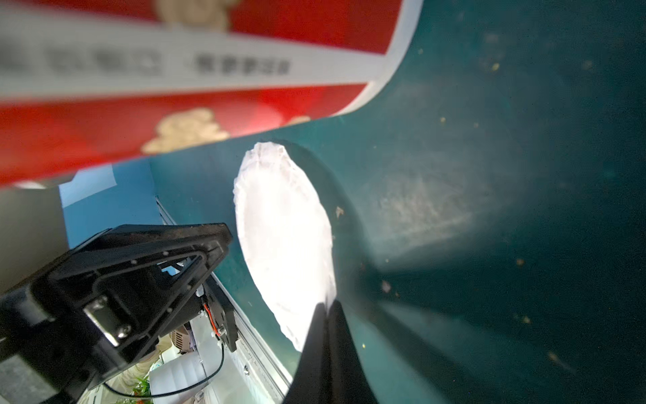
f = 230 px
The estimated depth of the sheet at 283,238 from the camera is 0.121 m.
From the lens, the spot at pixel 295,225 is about 0.110 m away.
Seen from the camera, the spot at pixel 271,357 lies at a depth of 0.201 m.
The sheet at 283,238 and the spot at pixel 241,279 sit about 0.113 m from each other.
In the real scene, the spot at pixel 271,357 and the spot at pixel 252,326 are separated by 0.032 m, point to point.
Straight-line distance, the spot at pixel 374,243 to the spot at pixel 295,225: 0.040 m.
